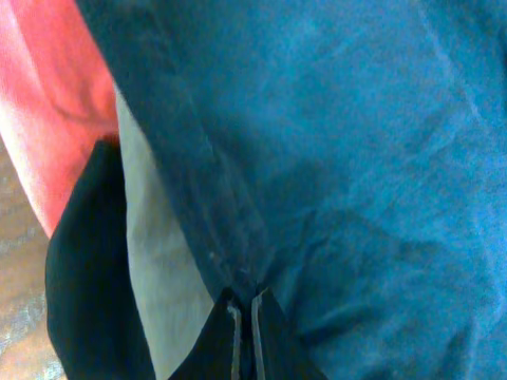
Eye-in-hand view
1. How far apart are the jaw tips and the navy garment @ (x=363, y=126)? [inches] Number only.
5.0
